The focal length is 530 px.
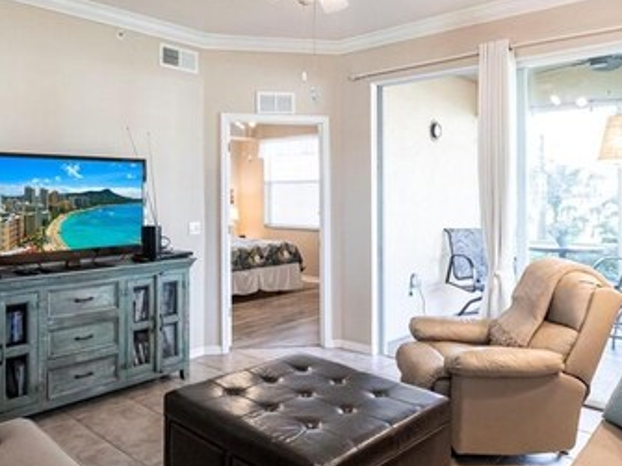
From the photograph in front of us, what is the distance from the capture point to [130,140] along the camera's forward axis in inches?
161

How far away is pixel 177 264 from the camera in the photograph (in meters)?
4.00

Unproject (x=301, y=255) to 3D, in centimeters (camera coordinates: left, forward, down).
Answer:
(18, 814, 31)

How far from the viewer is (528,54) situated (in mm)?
3906

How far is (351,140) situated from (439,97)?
1472 mm

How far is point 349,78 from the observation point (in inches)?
191

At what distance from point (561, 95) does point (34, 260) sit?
412cm

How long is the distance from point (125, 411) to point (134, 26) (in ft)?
9.45

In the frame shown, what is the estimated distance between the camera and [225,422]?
2.23 m

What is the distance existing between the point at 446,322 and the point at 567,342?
68 centimetres

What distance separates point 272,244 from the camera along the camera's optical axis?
733 cm

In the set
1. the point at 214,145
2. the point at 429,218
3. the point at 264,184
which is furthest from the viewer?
the point at 264,184

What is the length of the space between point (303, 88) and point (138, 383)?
2908 mm

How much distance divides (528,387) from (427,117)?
11.0ft

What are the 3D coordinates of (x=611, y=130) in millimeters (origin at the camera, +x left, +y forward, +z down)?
(-1715, 3176, -604)

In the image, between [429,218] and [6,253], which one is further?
[429,218]

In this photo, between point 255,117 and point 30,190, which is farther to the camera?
point 255,117

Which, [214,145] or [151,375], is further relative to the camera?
[214,145]

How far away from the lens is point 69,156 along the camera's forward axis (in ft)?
11.4

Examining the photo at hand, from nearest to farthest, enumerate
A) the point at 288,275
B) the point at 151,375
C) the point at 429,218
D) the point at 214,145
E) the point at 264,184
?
the point at 151,375, the point at 214,145, the point at 429,218, the point at 288,275, the point at 264,184

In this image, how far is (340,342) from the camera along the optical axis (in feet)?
16.8

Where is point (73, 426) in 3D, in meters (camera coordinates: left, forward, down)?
(1.48, 3.27, 1.18)

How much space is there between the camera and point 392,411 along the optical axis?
2.38m
